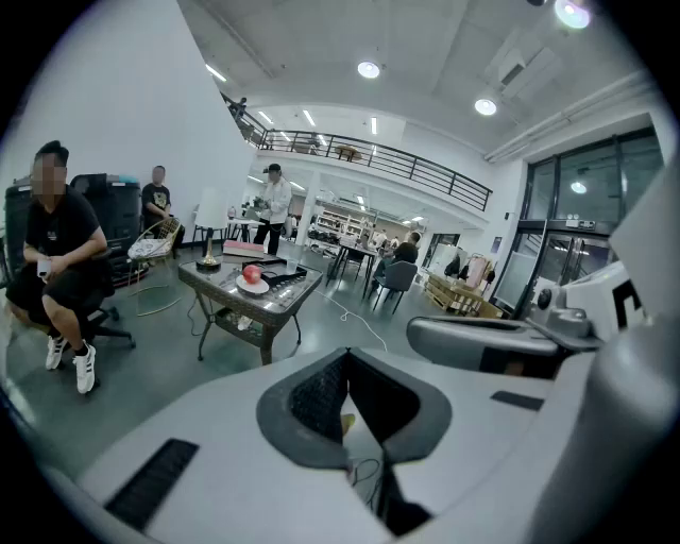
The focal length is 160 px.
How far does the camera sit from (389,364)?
74 mm

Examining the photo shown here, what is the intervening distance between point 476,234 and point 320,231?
4.877 metres

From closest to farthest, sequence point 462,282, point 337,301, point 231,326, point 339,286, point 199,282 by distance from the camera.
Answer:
1. point 199,282
2. point 231,326
3. point 337,301
4. point 339,286
5. point 462,282

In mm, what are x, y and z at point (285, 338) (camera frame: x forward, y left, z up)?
(1265, 486, -572)

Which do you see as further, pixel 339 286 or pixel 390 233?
pixel 390 233

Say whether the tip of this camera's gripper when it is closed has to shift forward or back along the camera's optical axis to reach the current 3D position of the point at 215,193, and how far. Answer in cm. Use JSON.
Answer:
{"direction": "forward", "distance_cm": 45.2}

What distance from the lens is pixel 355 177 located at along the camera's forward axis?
4146 mm

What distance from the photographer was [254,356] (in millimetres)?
1006

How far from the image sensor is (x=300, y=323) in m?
1.515

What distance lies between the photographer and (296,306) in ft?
2.272

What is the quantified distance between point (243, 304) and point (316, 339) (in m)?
0.983

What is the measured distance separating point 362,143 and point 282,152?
100.08 inches

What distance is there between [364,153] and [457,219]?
3425mm

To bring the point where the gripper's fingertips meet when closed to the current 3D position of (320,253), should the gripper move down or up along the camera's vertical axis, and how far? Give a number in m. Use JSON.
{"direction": "up", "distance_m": 0.582}

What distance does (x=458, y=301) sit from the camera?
296.4 centimetres

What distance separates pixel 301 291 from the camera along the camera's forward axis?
75.9cm

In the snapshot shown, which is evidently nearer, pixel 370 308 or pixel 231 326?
pixel 231 326

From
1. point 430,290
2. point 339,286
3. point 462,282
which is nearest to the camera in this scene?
point 339,286

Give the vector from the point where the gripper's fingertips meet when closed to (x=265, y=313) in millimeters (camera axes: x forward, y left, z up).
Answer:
(427, 287, -101)

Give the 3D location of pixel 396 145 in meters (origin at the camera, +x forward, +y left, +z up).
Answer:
(3.910, -1.621, 3.772)

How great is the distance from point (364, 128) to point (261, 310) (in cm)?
571.1

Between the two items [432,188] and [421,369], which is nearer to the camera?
[421,369]

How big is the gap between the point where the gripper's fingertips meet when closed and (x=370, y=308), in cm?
227.0

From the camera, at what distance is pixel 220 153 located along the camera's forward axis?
2.120m

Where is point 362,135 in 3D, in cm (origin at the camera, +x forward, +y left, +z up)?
(398.8, -62.2, 413.7)

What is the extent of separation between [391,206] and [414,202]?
0.834 m

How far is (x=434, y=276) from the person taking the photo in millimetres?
3754
